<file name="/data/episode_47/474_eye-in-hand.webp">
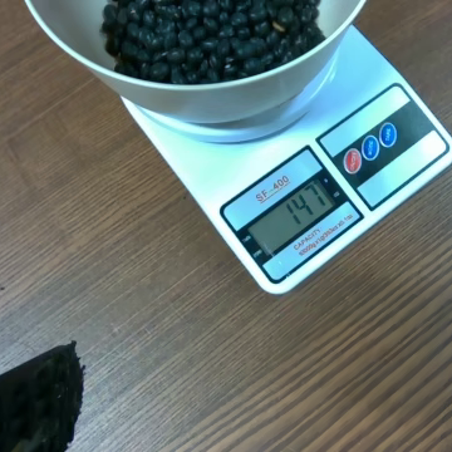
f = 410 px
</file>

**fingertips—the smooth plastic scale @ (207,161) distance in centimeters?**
Distance is 17.1 cm.

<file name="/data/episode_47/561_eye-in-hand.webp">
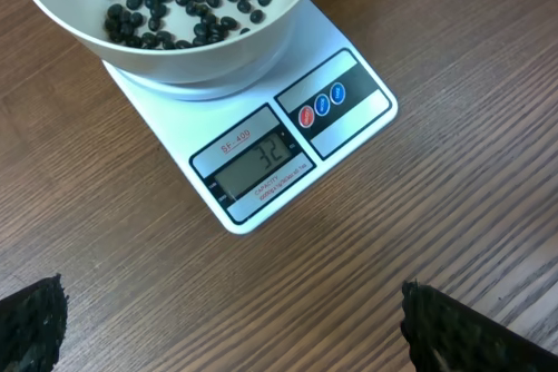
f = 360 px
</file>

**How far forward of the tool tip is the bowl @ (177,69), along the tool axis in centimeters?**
About 11.8 cm, forward only.

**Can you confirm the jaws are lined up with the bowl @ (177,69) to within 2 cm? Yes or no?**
No.

